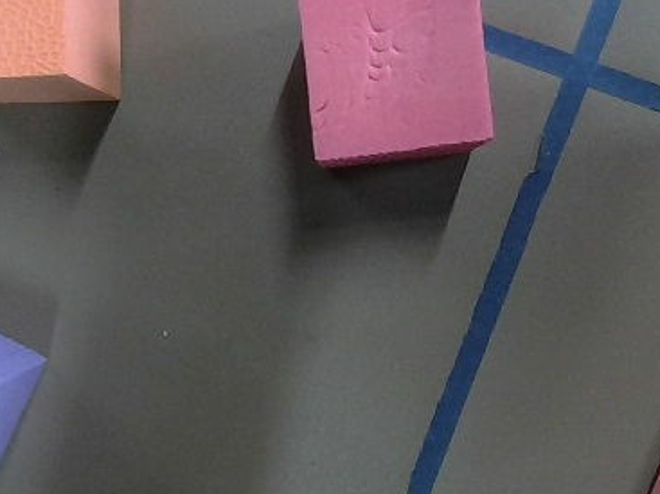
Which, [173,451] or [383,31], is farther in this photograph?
[173,451]

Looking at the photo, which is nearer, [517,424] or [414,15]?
[414,15]

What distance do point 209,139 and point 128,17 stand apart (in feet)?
0.197

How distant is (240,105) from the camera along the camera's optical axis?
335 mm

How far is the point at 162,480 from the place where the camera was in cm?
34.4

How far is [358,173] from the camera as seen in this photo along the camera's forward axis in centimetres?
33.4

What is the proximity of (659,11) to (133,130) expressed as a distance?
0.701 ft

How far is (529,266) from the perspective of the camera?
0.332m

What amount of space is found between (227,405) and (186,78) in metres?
0.135

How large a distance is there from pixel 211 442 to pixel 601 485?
15.7cm

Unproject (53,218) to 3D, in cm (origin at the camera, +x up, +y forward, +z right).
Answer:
(1.2, 34.1, -11.5)

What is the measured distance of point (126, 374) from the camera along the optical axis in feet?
1.126

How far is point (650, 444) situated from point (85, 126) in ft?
0.854

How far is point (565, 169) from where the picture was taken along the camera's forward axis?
0.330m

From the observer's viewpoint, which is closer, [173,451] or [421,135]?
[421,135]

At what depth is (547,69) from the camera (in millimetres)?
328

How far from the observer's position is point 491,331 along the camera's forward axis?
1.097 ft

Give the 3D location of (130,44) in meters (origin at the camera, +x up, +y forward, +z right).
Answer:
(0.083, 0.336, -0.082)

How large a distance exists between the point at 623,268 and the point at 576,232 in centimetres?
2.3

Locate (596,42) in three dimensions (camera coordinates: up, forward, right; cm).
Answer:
(8.1, 32.7, 10.4)

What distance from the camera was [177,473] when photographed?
34.4 cm
